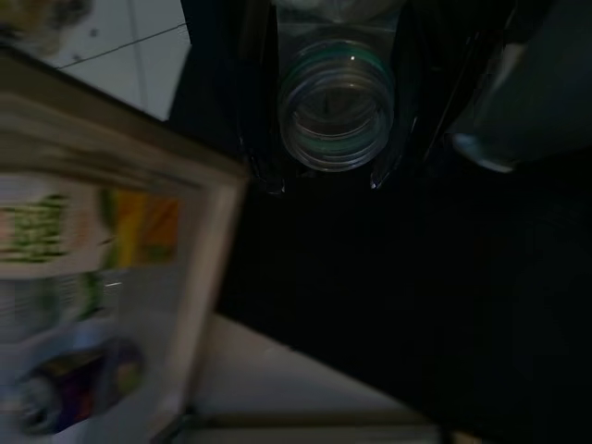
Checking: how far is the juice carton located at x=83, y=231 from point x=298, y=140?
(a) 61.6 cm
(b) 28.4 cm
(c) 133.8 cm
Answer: (b)
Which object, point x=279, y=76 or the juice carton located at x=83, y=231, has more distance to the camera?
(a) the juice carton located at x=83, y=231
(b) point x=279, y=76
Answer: (a)
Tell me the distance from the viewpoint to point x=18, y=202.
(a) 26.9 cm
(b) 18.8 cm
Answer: (a)
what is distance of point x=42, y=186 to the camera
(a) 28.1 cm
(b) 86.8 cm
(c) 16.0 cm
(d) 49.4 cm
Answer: (a)
